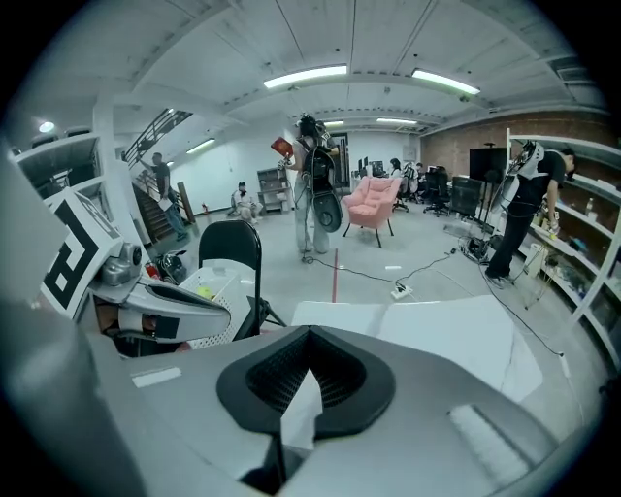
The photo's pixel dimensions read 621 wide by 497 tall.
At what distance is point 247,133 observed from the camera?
3296 mm

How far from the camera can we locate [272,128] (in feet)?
10.521

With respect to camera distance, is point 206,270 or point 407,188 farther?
point 407,188

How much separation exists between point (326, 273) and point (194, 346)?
1.278 meters

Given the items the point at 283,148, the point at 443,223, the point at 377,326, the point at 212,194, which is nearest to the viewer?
the point at 377,326

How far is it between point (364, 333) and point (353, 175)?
523.6 cm

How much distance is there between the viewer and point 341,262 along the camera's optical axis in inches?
64.01

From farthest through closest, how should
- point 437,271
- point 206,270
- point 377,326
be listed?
point 437,271 > point 206,270 > point 377,326

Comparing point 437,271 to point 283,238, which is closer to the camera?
point 437,271

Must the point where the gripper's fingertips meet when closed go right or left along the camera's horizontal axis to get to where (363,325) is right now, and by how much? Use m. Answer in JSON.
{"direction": "right", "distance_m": 0.199}

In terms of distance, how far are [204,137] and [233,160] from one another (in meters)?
1.271

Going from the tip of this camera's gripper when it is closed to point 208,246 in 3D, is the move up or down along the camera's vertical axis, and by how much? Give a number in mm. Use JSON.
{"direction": "up", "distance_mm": 93}

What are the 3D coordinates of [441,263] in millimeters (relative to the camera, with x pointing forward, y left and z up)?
(1351, -1481, -110)

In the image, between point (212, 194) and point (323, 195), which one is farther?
point (212, 194)

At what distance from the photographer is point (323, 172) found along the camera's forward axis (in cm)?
138.0

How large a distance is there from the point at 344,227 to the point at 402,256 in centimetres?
116.6

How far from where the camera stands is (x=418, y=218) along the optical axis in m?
2.675

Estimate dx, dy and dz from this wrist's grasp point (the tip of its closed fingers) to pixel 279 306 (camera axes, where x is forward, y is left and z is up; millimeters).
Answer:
(1070, 252, -386)

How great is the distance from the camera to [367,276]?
1.370m

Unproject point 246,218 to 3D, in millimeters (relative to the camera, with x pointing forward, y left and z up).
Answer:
(3398, 1576, 860)

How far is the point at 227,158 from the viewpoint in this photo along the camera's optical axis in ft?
12.137

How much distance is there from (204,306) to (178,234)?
4306 mm

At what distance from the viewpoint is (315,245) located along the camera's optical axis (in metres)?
1.862

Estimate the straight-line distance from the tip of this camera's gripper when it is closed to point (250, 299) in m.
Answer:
0.691

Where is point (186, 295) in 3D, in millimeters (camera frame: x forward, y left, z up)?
(133, 139, -47)

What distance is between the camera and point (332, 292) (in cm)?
124.7

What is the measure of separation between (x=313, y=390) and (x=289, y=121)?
18.104 feet
